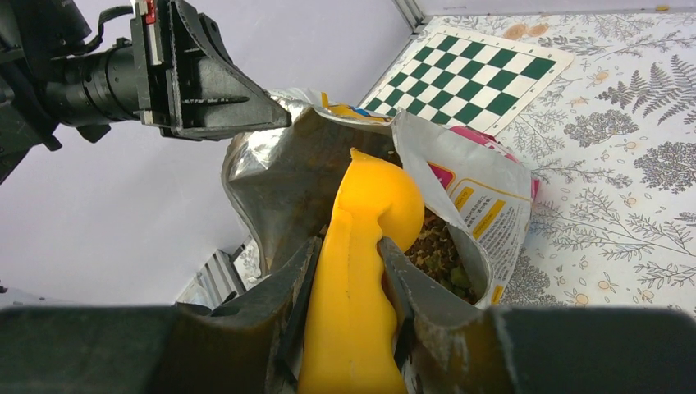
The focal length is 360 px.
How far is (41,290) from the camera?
68.3cm

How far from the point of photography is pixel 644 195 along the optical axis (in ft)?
1.190

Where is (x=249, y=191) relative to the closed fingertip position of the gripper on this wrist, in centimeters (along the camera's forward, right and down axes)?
(13.1, -7.9, -2.6)

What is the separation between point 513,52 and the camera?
1.903 ft

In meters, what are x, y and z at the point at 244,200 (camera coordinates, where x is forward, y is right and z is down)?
(0.281, -0.085, 0.000)

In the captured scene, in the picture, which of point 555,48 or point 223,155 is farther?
point 223,155

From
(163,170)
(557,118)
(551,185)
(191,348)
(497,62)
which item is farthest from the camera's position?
(163,170)

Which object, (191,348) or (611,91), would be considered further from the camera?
(611,91)

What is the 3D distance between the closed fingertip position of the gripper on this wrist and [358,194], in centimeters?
3.1

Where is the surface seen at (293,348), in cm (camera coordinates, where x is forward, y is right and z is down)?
(8.2, -1.3, 3.4)

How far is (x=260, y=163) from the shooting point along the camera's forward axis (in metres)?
0.276

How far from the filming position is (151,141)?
2.228 ft

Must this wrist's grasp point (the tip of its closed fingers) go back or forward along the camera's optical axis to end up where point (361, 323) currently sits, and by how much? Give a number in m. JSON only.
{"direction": "back", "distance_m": 0.063}

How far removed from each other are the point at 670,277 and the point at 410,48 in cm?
63.1

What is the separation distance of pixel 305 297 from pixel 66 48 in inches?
11.85

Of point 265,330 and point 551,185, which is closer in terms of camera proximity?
point 265,330

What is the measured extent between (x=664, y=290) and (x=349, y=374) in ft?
1.229

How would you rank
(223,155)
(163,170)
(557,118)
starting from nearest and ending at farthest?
(557,118)
(163,170)
(223,155)

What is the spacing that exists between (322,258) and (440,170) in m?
0.161

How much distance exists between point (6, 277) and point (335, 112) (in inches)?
29.94

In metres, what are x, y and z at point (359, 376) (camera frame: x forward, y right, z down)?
(0.073, 0.002, 0.036)

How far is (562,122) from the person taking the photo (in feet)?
1.515

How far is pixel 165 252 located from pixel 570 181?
30.40 inches

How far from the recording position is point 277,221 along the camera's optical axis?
0.292 meters

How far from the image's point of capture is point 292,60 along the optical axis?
29.68 inches

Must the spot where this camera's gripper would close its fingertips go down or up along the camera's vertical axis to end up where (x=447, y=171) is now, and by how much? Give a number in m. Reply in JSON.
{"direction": "up", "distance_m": 0.039}

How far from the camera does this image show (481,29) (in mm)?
661
